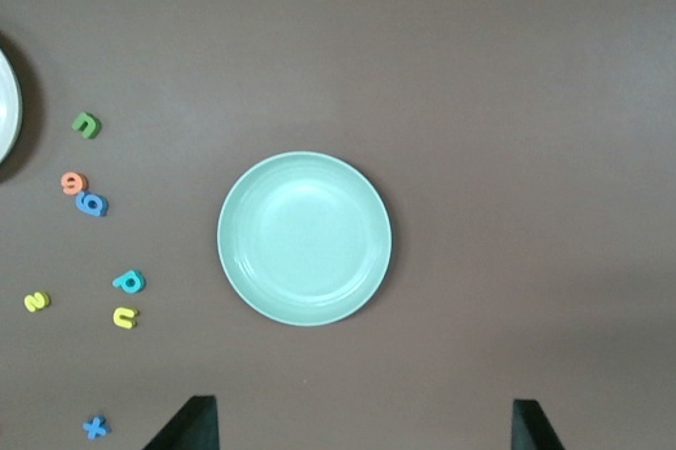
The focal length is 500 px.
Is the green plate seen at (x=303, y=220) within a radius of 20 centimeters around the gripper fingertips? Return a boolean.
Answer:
False
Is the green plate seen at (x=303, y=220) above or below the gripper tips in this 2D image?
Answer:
Above
